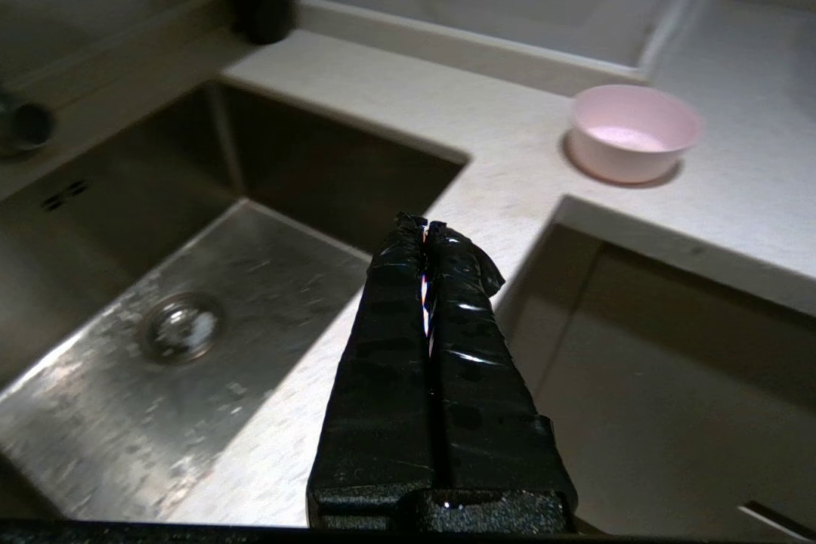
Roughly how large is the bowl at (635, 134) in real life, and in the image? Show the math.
Real size: about 11.6 cm
Edges: (573, 125), (693, 144)
Size in the image = sqrt((693 - 573)^2 + (144 - 125)^2) = 121 px
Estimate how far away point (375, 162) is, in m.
0.600
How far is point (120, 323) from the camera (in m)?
0.656
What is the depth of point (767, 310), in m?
0.453
